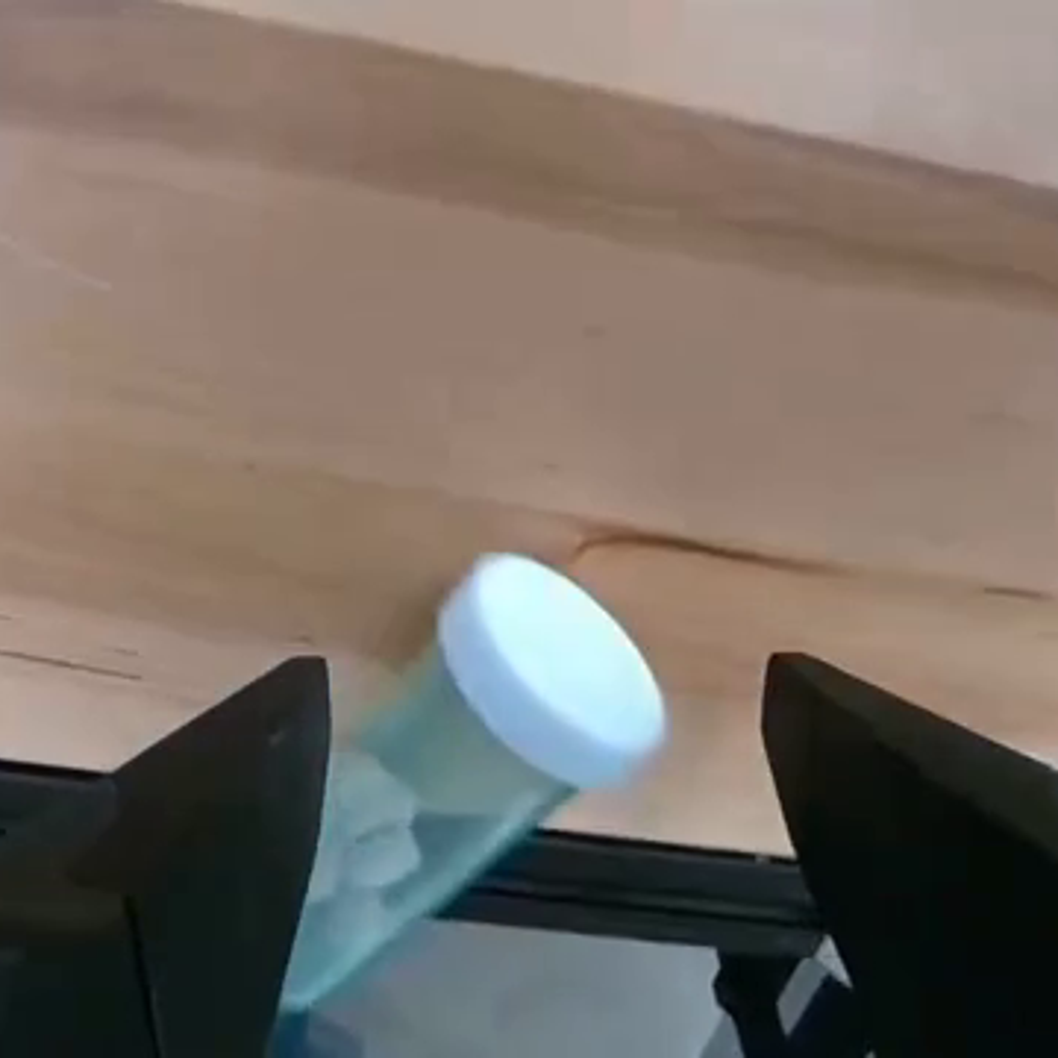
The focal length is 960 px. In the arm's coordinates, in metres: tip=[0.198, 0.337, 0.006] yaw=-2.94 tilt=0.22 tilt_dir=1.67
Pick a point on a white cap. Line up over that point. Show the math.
White cap: pixel (545, 662)
Going straight down, the gripper lands at: (563, 690)
Offset right in the picture ≈ -0.002 m
Offset up in the picture ≈ 0.005 m
Picture right, in the arm's axes = (cos(yaw), sin(yaw)) = (cos(-2.94), sin(-2.94)) = (-0.980, -0.200)
Picture up, in the arm's axes = (-sin(yaw), cos(yaw)) = (0.200, -0.980)
Move = offset right · picture right + offset up · picture up = -0.002 · (-0.980, -0.200) + 0.005 · (0.200, -0.980) = (0.003, -0.004) m
Goal = tip + move = (0.198, 0.337) + (0.003, -0.004) = (0.201, 0.333) m
Length of the move = √(0.003² + (-0.004)²) = 0.005 m
Lined up before the move (within 0.02 m)? 0.005 < 0.02, so yes
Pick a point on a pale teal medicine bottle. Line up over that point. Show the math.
Pale teal medicine bottle: pixel (518, 724)
Going straight down, the gripper lands at: (563, 690)
Offset right in the picture ≈ -0.005 m
Offset up in the picture ≈ 0.000 m
Picture right, in the arm's axes = (cos(yaw), sin(yaw)) = (cos(-2.94), sin(-2.94)) = (-0.980, -0.200)
Picture up, in the arm's axes = (-sin(yaw), cos(yaw)) = (0.200, -0.980)
Move = offset right · picture right + offset up · picture up = -0.005 · (-0.980, -0.200) + 0.000 · (0.200, -0.980) = (0.005, 0.001) m
Goal = tip + move = (0.198, 0.337) + (0.005, 0.001) = (0.203, 0.338) m
Length of the move = √(0.005² + 0.001²) = 0.005 m
Lined up before the move (within 0.02 m)? 0.005 < 0.02, so yes
